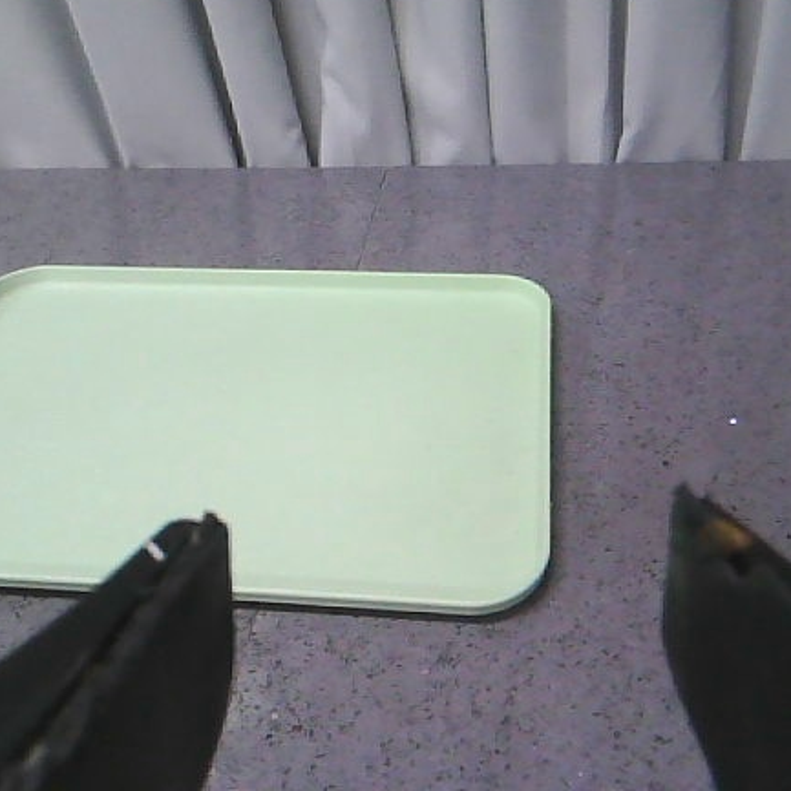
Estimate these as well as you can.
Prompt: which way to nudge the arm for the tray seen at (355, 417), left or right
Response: left

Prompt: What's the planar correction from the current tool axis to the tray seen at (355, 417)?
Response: left by 0.044 metres and down by 0.144 metres

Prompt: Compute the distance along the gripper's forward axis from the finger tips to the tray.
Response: 0.343 metres

